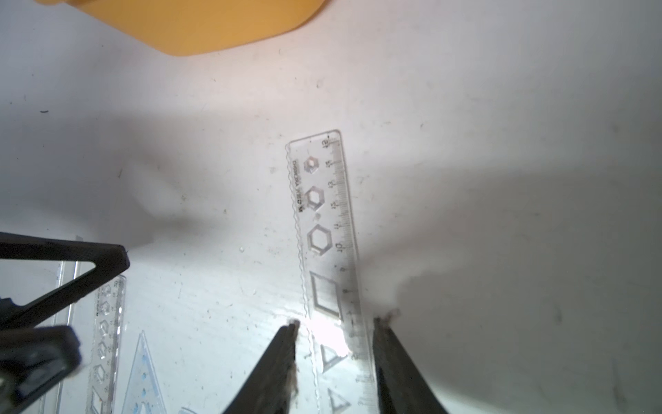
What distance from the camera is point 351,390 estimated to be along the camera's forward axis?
0.385ft

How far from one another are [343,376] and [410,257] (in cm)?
6.7

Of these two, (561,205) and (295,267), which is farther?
(295,267)

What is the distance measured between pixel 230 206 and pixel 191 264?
4.6 cm

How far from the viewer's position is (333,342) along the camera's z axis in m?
0.12

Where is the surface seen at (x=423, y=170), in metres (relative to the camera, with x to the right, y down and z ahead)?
(0.042, -0.015, 0.106)

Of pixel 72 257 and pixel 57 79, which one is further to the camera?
pixel 57 79

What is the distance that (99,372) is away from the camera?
17.9cm

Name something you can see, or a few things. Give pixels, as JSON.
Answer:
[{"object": "clear stencil ruler", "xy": [326, 221]}]

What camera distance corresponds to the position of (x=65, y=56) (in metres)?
0.20

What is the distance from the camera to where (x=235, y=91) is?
138 millimetres

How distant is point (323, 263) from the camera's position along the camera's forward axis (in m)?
0.12

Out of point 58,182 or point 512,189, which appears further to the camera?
point 58,182

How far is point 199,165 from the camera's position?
14.6cm

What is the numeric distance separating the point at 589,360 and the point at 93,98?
33.0 centimetres

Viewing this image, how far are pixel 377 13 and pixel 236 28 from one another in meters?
0.07

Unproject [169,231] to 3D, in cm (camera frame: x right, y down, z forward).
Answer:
(-10.8, 1.6, 15.5)

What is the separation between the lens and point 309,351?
12.4 cm
